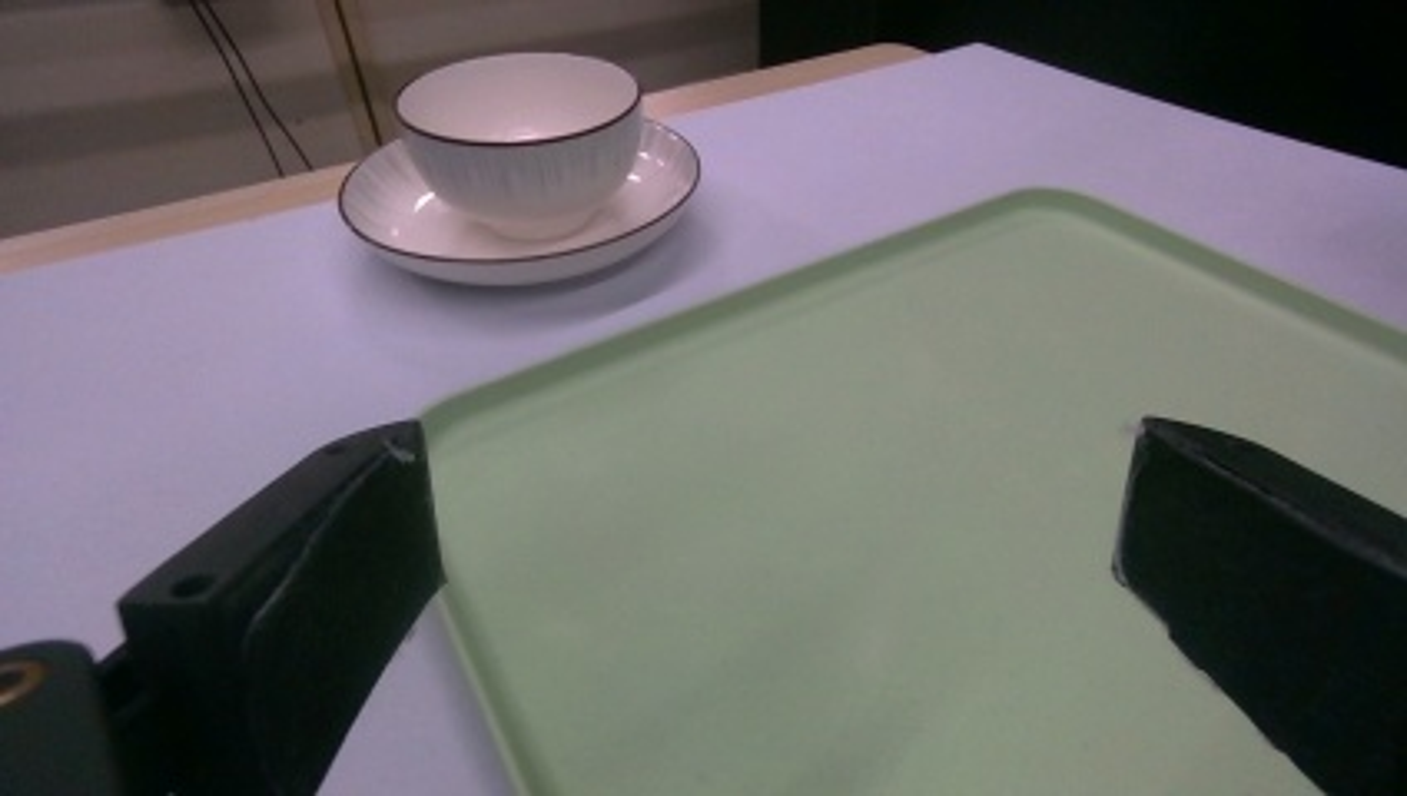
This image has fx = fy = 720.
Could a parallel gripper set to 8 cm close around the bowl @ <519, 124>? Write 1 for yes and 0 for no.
0
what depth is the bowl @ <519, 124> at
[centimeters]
It's roughly 38.6 cm from the lens.
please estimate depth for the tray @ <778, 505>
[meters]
Approximately 0.243 m.
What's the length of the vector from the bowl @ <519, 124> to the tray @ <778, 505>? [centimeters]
They're about 26.4 cm apart.
